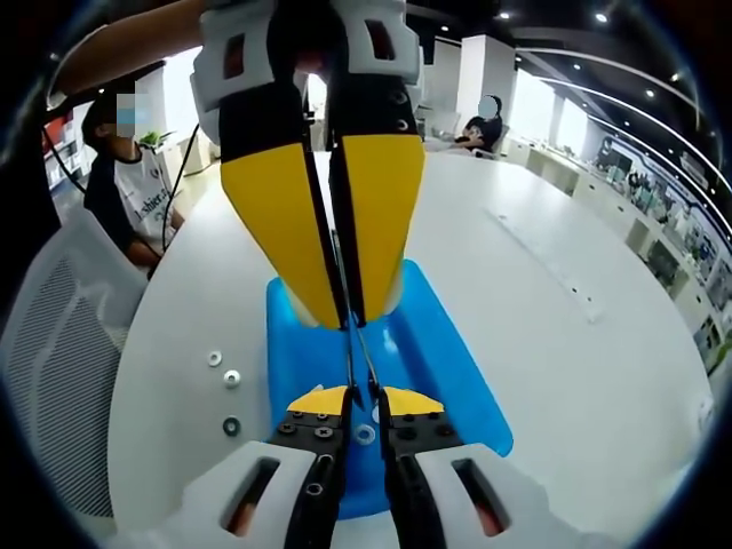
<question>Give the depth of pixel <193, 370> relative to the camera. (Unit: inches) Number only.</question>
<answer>6.4</answer>
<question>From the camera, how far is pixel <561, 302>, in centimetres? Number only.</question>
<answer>24.5</answer>
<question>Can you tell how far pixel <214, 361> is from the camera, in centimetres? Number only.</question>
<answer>17.2</answer>
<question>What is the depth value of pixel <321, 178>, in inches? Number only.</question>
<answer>18.9</answer>
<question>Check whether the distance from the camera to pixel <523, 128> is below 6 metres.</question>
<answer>Yes</answer>
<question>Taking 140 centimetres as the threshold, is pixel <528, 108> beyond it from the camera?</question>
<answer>Yes</answer>
